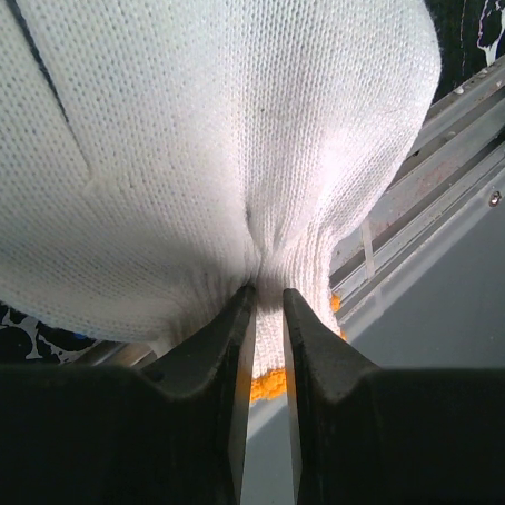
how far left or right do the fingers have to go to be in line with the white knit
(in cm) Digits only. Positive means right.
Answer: -0.6
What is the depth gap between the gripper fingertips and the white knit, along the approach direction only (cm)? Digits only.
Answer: 1.5
